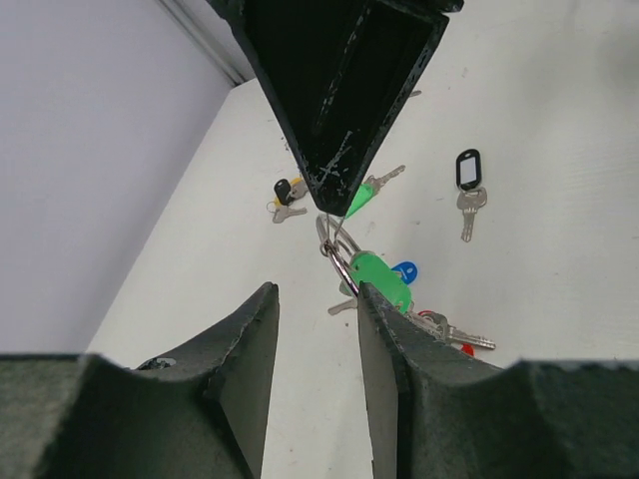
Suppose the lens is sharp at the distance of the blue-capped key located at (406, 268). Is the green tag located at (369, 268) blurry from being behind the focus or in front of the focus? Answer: in front of the focus
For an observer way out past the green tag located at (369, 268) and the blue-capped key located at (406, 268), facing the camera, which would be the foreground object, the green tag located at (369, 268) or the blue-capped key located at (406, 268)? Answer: the blue-capped key
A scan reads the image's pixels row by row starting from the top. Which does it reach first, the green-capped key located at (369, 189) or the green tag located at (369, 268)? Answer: the green-capped key
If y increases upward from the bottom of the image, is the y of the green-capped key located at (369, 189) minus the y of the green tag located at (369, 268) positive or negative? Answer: positive
